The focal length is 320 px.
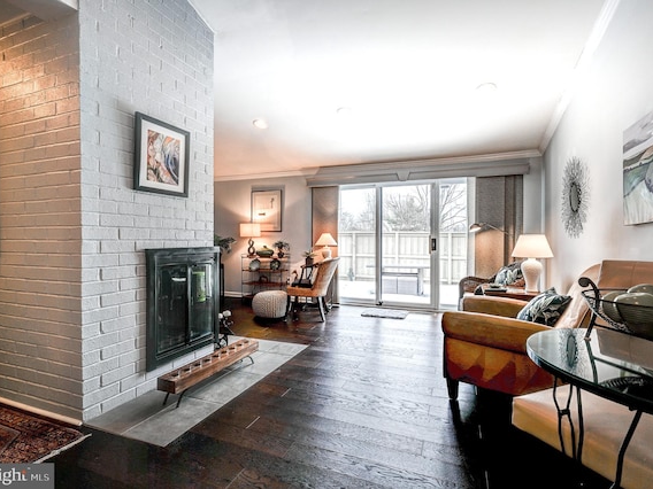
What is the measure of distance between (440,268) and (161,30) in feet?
14.4

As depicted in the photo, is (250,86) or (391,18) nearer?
(391,18)

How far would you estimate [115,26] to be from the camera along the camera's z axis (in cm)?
210

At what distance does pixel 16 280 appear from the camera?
2138 mm

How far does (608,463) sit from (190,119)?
10.1 ft

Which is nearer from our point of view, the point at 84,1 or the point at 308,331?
the point at 84,1

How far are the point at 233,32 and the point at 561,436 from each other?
3353 mm

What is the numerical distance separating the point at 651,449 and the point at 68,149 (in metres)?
2.86

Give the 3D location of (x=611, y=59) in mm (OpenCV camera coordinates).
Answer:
(1823, -1187, 1922)

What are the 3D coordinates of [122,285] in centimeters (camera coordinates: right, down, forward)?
(-132, 27, 213)

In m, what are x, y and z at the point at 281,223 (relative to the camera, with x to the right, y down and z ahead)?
(-0.81, -0.39, 5.85)

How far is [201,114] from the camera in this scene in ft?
9.05

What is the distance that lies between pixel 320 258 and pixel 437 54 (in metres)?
3.51

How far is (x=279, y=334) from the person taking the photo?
3.74 m

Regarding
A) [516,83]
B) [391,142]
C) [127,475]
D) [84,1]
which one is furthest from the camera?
[391,142]

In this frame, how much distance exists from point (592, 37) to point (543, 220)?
8.26 ft

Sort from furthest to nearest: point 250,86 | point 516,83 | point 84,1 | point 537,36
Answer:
point 250,86 > point 516,83 > point 537,36 > point 84,1

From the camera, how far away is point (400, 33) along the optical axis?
2437 mm

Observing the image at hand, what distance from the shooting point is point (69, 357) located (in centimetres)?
194

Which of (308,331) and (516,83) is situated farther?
(308,331)

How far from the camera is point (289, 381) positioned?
246 centimetres

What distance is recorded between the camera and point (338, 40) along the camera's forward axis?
2592 millimetres

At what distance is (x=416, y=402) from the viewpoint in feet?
6.88
